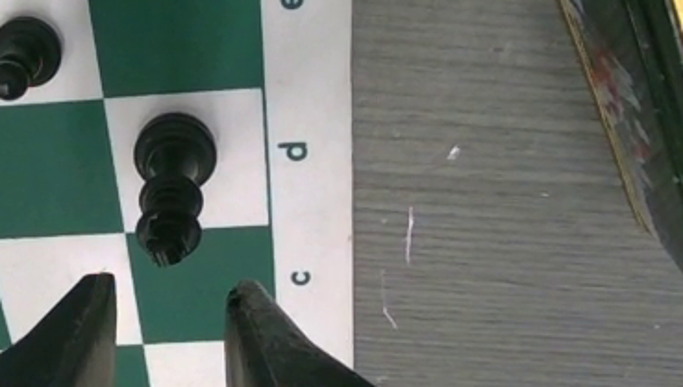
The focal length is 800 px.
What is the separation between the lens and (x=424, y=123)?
19.5 centimetres

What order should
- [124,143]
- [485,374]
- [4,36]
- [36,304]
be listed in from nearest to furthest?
[4,36] < [124,143] < [36,304] < [485,374]

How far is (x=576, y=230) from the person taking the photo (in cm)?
21.6

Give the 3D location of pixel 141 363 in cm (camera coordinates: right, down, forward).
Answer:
(-5.6, 4.8, 22.0)

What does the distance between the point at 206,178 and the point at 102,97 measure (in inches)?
1.21

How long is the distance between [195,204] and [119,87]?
3.5cm

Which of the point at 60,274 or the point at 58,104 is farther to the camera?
the point at 60,274

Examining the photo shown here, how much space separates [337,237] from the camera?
0.678ft

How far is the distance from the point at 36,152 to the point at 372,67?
3.21 inches

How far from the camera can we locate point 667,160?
157mm

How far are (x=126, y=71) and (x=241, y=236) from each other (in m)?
0.052

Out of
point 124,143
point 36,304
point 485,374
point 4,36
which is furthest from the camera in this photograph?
point 485,374

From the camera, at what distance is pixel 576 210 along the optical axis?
21.3cm

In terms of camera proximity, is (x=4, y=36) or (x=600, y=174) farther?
(x=600, y=174)

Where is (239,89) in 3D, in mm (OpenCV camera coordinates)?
(-24, -24, 182)

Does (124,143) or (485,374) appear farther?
(485,374)

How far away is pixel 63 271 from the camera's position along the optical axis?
0.201m

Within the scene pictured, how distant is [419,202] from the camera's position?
0.675 ft

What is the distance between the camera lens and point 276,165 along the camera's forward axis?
0.636ft

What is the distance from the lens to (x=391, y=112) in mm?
192

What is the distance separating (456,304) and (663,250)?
5.3 centimetres

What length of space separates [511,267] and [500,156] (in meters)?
0.034

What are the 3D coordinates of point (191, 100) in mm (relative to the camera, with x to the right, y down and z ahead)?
(-35, -21, 182)
